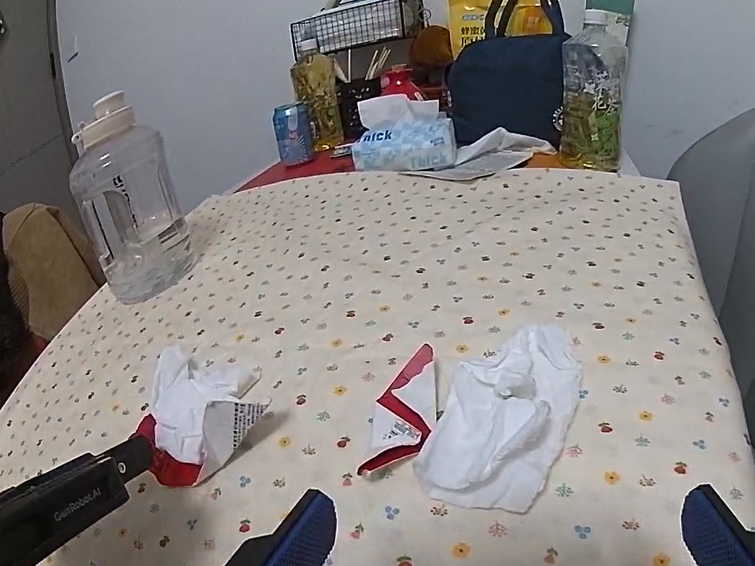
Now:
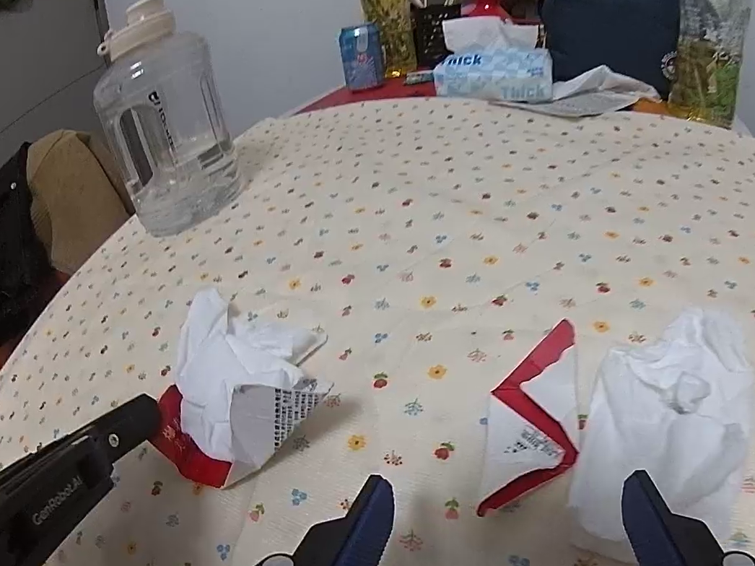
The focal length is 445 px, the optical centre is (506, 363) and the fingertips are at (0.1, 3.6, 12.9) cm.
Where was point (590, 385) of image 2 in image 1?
[447, 389]
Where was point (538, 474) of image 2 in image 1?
[403, 449]
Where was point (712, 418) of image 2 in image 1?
[529, 400]
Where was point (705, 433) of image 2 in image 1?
[520, 411]
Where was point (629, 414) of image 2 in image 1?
[469, 404]
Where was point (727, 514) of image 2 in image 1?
[548, 471]
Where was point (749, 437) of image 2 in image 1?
[571, 415]
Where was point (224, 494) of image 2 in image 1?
[193, 487]
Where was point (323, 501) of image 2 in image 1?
[260, 482]
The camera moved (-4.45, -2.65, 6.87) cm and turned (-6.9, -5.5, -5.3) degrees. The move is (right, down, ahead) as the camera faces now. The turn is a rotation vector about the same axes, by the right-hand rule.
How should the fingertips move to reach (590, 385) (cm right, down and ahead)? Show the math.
Match in image 1: (447, 389)
Lens distortion: small
With the camera's turn undone = (447, 389) rotated by (6.9, 5.5, 5.3) degrees = (490, 332)
Disparity in x = 490 − 590 = -100 px
Pixels from centre = 490 − 506 = -16 px
Depth = (focal length × move right − pixels from centre × move ahead) / disparity = (445 × (-4.45) − (-16) × 6.87) / (-100) = (-1980.25 − (-109.92)) / (-100) = -1870.33 / (-100) = 18.7 cm
Right of the camera = (x − centre x) × depth / focal length = (590 − 506) × 18.7 / 445 = 3.5 cm
Down from the camera = (y − centre y) × depth / focal length = (385 − 363) × 18.7 / 445 = 0.9 cm
Offset = (right, down, depth) − fingertips = (3.5, 0.9, 18.7) − (0.1, 3.6, 12.9) = (3.4, -2.7, 5.8) cm
Between the fingers? no
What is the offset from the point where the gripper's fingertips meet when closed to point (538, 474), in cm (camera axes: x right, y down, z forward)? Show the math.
Match in image 1: (403, 449)
Lens distortion: small
With the camera's turn undone = (403, 449) rotated by (6.9, 5.5, 5.3) degrees = (444, 386)
Disparity in x = 444 − 538 = -94 px
Pixels from centre = 444 − 506 = -62 px
Depth = (focal length × move right − pixels from centre × move ahead) / disparity = (445 × (-4.45) − (-62) × 6.87) / (-94) = (-1980.25 − (-425.94)) / (-94) = -1554.31 / (-94) = 16.5 cm
Right of the camera = (x − centre x) × depth / focal length = (538 − 506) × 16.5 / 445 = 1.2 cm
Down from the camera = (y − centre y) × depth / focal length = (474 − 363) × 16.5 / 445 = 4.1 cm
Offset = (right, down, depth) − fingertips = (1.2, 4.1, 16.5) − (0.1, 3.6, 12.9) = (1.1, 0.5, 3.6) cm
Between the fingers? no
